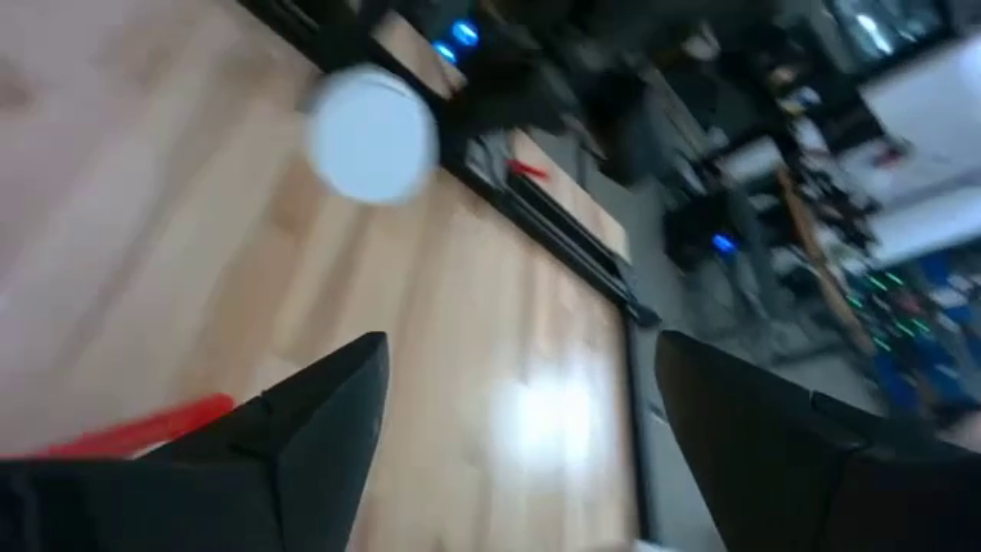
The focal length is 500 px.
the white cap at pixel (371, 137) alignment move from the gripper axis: 4.5 cm to the left; 4.1 cm up
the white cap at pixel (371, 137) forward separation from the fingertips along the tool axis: 5.8 cm
